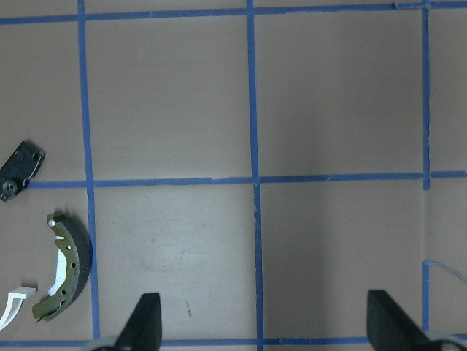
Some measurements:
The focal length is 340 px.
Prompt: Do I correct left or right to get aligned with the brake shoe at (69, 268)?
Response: left

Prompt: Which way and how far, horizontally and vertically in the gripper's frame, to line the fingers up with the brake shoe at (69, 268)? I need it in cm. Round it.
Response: 25 cm left; 10 cm down

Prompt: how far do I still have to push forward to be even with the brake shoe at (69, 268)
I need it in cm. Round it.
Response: approximately 30 cm

